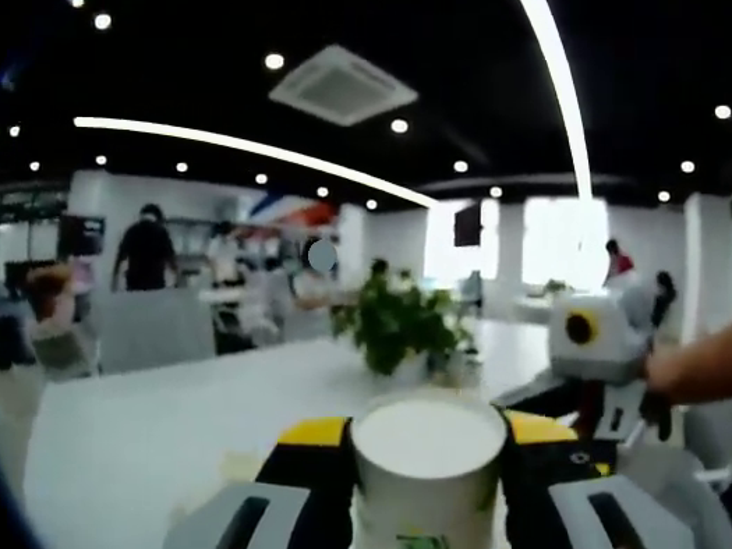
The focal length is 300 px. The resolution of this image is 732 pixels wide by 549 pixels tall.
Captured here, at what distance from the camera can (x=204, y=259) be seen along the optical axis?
14.322 ft

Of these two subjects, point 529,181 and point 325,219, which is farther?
point 325,219

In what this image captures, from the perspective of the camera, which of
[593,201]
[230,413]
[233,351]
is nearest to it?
[230,413]

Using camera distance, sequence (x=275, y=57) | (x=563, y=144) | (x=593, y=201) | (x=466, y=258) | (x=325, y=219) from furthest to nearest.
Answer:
(x=325, y=219) > (x=466, y=258) > (x=593, y=201) > (x=563, y=144) > (x=275, y=57)

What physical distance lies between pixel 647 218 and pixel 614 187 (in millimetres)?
798

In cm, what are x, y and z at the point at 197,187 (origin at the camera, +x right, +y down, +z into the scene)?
(-288.5, -145.8, 426.6)

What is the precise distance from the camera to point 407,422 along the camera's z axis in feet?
0.30

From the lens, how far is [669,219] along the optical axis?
2.82m

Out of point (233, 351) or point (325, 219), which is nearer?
point (233, 351)

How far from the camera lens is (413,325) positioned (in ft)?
2.49

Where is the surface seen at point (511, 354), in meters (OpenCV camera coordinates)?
(0.603, 0.338, 1.114)

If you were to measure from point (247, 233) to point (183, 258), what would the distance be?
48.53 inches

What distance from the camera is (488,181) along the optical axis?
4359 millimetres

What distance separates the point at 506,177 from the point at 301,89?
11.325 ft

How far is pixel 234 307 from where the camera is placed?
254.8 centimetres

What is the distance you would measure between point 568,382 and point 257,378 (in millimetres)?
876

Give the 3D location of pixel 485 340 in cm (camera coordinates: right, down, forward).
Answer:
(58.3, 32.5, 135.1)

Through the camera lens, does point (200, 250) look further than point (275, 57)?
Yes

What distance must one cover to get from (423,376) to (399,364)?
0.325 ft

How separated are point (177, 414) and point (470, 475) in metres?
0.75

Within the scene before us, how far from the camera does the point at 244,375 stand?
0.86 metres

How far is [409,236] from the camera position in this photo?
19.389 feet

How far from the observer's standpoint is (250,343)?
258.8cm
